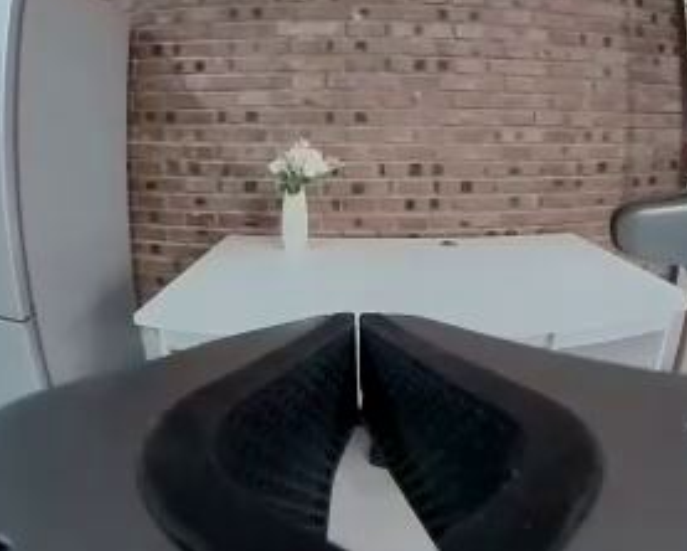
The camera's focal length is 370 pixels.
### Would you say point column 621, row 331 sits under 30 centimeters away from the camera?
no

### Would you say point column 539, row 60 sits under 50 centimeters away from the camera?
no

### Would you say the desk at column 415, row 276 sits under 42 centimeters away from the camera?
no

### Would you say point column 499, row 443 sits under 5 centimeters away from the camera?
no

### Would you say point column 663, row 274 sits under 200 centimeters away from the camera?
yes

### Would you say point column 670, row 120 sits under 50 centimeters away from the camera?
no

